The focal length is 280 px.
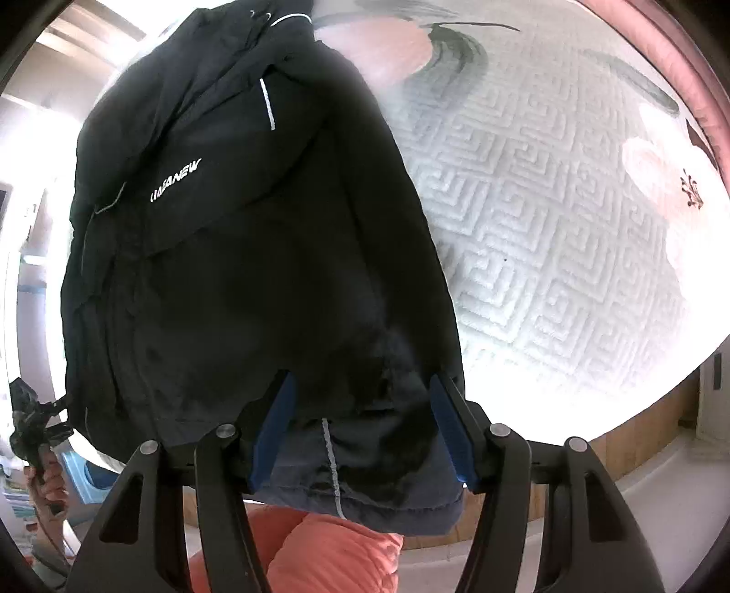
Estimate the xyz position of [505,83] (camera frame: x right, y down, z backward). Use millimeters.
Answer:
(121, -190, -161)

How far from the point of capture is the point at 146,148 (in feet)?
0.659

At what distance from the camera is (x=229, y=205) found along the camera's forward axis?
0.596ft

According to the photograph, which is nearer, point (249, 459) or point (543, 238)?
point (249, 459)

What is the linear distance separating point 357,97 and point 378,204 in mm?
92

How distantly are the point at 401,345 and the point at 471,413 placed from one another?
2.63 inches

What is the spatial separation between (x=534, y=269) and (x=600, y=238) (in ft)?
0.207

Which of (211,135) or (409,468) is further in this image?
(211,135)

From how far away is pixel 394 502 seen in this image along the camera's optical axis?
13.5 centimetres

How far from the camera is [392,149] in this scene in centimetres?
15.7

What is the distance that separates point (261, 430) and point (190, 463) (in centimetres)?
2.6

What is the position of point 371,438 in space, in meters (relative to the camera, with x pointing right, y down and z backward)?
(0.004, 0.076, -0.148)

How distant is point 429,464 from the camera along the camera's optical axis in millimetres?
134

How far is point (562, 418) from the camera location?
0.468ft

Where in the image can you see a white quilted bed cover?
[548,219]

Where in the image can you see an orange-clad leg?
(329, 552)

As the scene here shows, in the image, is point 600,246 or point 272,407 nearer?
point 272,407

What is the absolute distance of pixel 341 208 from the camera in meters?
0.164

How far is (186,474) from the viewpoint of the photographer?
5.7 centimetres

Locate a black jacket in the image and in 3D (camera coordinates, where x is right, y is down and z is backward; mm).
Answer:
(256,256), at (-69, -32, -171)
